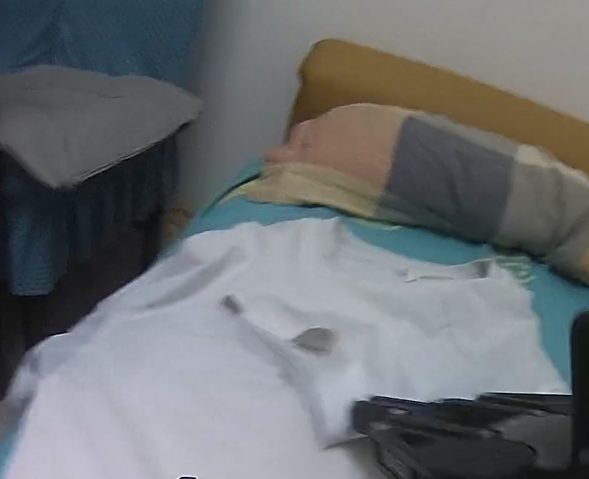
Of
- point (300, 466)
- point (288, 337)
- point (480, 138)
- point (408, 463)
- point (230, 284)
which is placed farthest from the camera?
point (480, 138)

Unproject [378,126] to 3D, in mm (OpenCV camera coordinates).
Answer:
(109, -157, 736)

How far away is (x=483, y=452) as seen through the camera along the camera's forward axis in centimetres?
17.8

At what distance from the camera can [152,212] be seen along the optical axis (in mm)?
1073

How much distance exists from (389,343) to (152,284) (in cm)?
20.1

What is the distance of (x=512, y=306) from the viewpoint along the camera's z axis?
0.517m

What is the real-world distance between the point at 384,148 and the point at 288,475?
0.492 metres

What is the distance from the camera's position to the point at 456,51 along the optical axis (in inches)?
41.21

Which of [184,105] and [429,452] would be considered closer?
[429,452]

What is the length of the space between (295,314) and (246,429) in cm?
13.0

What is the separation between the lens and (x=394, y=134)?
722 mm

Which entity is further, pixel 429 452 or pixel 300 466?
pixel 300 466

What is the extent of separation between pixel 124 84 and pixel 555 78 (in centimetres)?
82.7

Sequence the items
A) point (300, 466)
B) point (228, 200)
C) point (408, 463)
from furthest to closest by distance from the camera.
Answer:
point (228, 200), point (300, 466), point (408, 463)

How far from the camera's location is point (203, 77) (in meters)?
1.214

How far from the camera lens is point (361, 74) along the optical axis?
0.975 m

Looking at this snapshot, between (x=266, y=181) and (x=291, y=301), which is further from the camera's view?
(x=266, y=181)

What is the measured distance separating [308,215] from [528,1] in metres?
0.710

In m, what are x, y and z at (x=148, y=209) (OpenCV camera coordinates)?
(-0.284, -0.065, 1.045)

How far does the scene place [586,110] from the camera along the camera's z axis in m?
1.005

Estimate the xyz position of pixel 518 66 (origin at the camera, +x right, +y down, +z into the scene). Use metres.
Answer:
(0.436, -0.371, 1.019)

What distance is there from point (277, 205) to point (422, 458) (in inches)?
20.23

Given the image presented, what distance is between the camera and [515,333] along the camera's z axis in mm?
485
